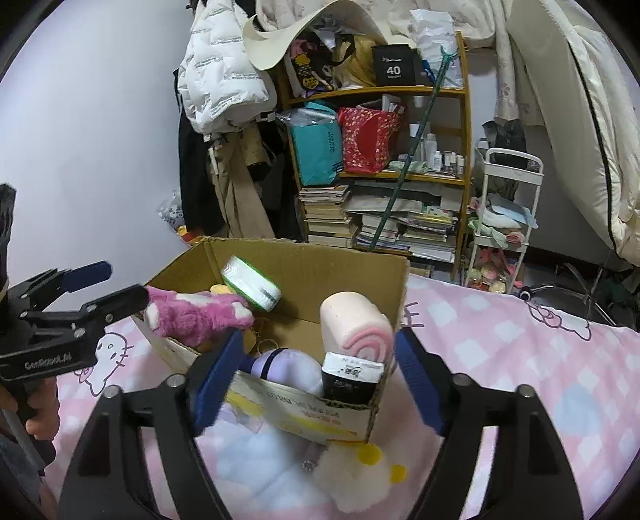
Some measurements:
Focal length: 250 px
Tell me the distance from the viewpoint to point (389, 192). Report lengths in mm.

920 millimetres

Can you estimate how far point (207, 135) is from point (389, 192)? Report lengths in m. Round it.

0.77 metres

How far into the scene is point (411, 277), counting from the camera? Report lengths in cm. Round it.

36 centimetres

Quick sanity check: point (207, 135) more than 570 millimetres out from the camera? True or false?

True

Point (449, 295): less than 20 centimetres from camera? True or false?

False

